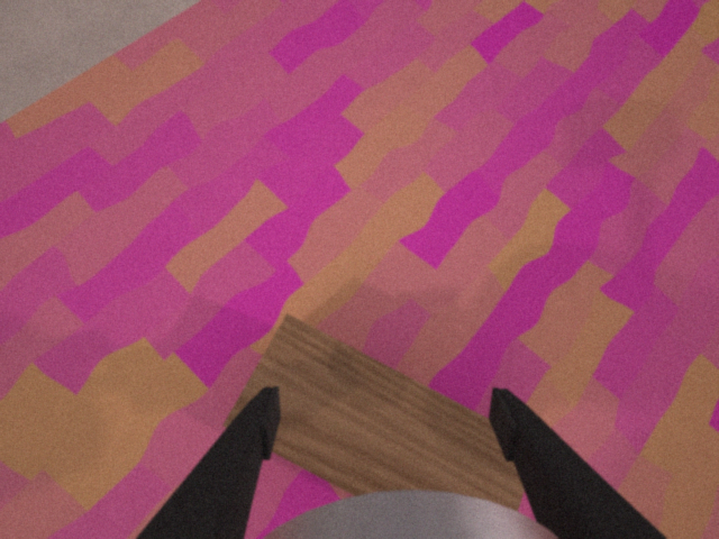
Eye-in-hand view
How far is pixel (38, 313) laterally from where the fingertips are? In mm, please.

183 millimeters to the left to line up with pixel (38, 313).

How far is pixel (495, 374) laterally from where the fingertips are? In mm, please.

72 millimeters to the right to line up with pixel (495, 374).

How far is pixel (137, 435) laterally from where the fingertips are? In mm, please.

123 millimeters to the left to line up with pixel (137, 435).

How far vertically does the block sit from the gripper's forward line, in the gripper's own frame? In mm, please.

That's 31 millimeters down, gripper frame.

